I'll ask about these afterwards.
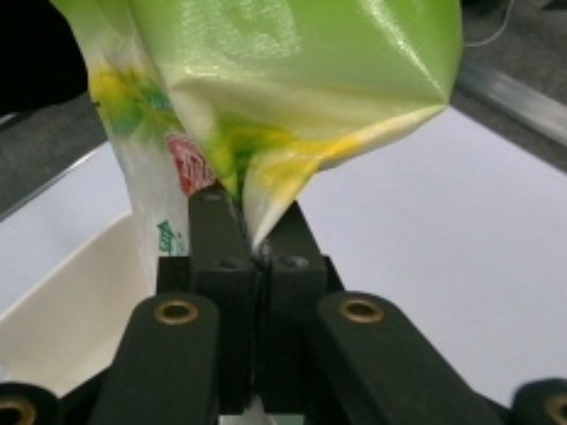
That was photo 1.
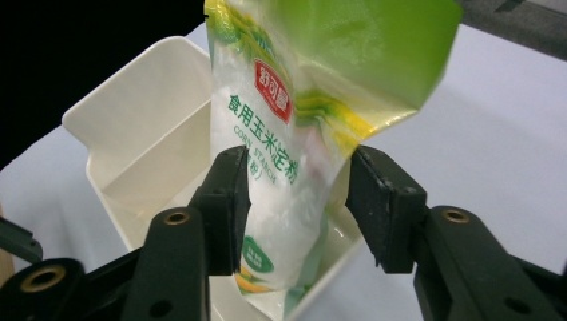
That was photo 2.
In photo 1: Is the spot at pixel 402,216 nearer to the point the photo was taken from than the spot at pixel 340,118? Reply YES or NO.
NO
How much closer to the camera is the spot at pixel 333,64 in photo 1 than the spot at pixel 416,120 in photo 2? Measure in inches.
6.6 inches
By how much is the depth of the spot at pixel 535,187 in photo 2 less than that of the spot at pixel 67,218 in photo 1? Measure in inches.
8.1 inches
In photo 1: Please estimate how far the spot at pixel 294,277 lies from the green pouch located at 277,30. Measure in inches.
1.7 inches
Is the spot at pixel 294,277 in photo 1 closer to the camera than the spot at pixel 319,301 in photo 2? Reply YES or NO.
YES
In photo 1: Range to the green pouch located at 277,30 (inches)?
3.7 inches
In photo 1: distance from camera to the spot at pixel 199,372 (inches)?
2.4 inches
